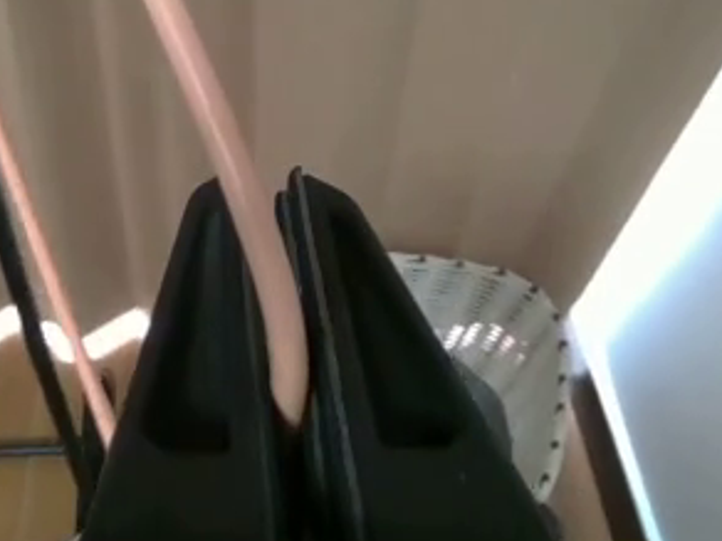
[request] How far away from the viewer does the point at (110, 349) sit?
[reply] about 117.5 cm
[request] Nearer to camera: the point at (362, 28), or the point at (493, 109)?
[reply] the point at (362, 28)
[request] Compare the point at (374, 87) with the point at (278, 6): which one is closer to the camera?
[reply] the point at (278, 6)
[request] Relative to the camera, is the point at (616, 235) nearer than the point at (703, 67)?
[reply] no
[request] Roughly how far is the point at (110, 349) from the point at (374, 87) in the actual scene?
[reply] about 56.6 cm
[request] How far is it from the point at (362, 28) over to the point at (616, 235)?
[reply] about 44.7 cm
